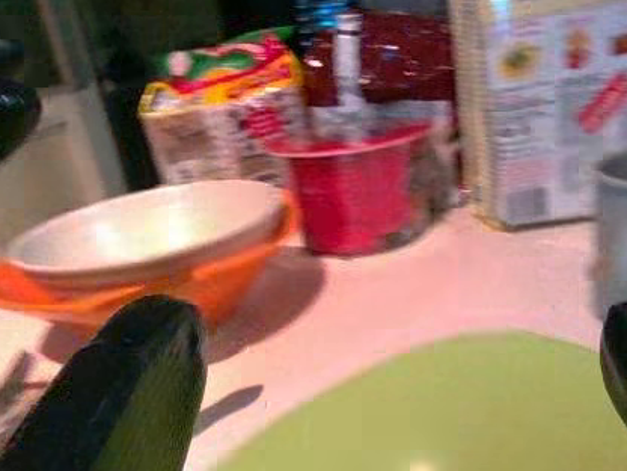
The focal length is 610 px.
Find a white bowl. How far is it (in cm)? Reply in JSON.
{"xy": [71, 254], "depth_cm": 40.1}
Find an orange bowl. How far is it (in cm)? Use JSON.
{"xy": [216, 287], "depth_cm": 33.2}
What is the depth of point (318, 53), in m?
0.52
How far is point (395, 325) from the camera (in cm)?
34.6
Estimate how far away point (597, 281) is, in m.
0.31
